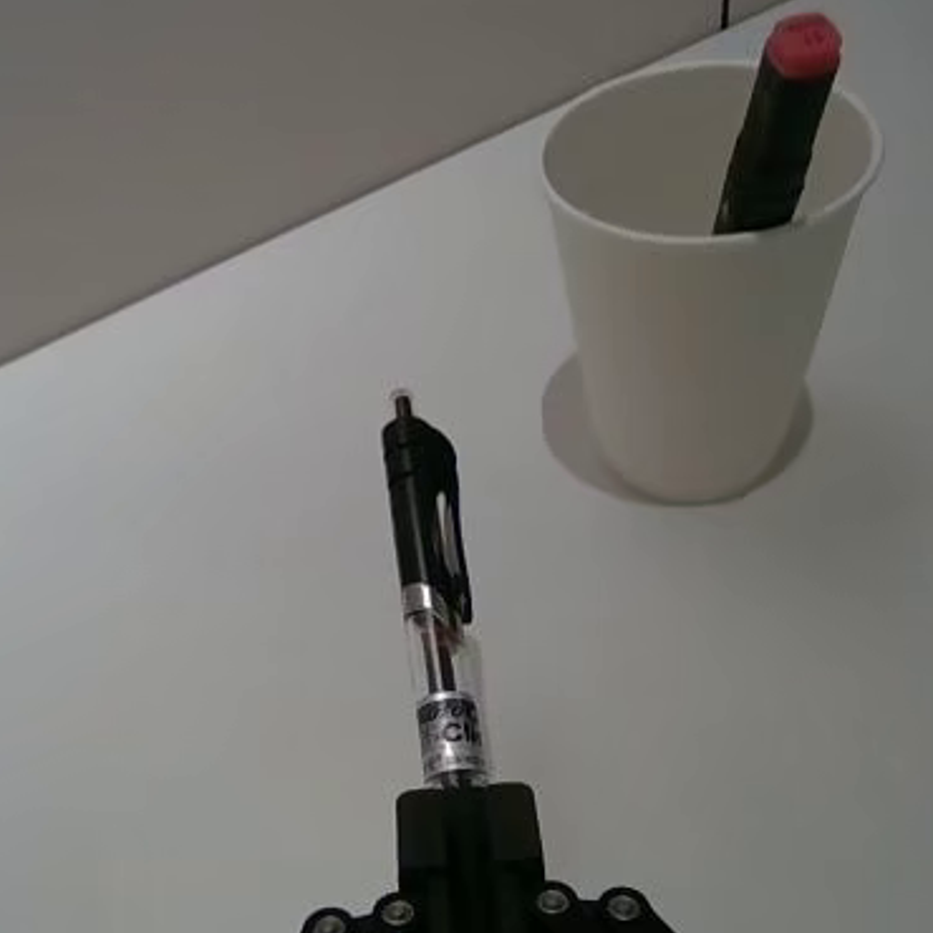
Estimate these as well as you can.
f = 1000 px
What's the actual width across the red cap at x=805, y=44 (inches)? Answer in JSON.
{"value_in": 0.6}

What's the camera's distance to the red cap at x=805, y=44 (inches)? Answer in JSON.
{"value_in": 7.6}

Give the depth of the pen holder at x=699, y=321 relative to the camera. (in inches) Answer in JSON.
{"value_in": 10.0}

